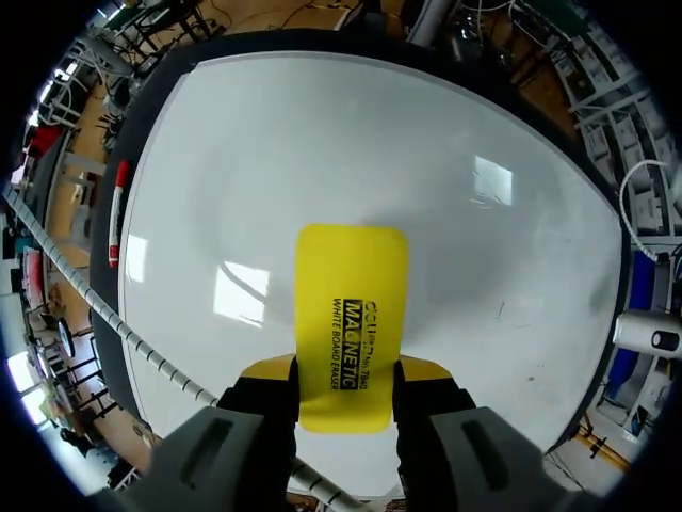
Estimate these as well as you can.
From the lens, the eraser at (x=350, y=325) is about 9cm away.
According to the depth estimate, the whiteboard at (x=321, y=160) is 18cm from the camera.
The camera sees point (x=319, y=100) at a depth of 18cm.
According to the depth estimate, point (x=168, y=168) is 18cm from the camera.
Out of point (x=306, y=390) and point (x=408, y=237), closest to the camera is point (x=306, y=390).
